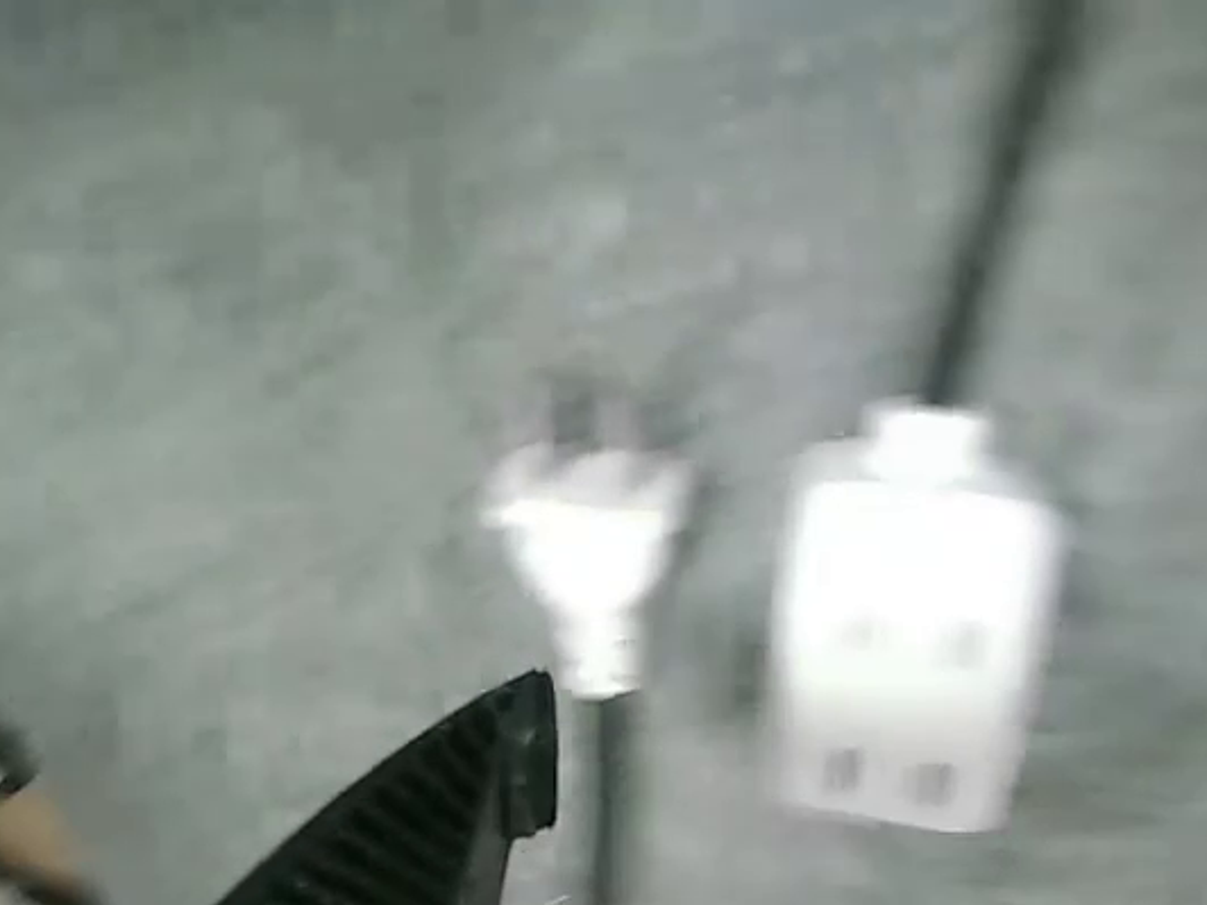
depth from camera for the white two-prong plug at (x=586, y=538)
In centimeters, please.
14.5 cm.
Length of the straight line joining the white outlet block at (x=915, y=620) and the white two-prong plug at (x=586, y=538)? In centimeters, please.
Straight line: 4.8 cm.
I'd like to know the width of the white outlet block at (x=915, y=620). In centimeters, please.
About 3.8 cm.
